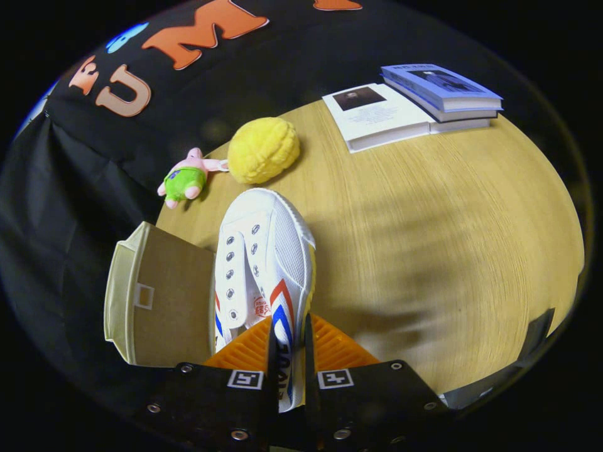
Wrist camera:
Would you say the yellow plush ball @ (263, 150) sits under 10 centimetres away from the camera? No.
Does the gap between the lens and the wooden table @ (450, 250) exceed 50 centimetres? No.
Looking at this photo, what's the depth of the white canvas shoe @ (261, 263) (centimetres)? 13.7 centimetres.
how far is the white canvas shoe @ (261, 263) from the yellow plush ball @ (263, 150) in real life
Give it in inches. 11.4 inches.
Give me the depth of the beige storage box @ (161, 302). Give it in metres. 0.243 metres.
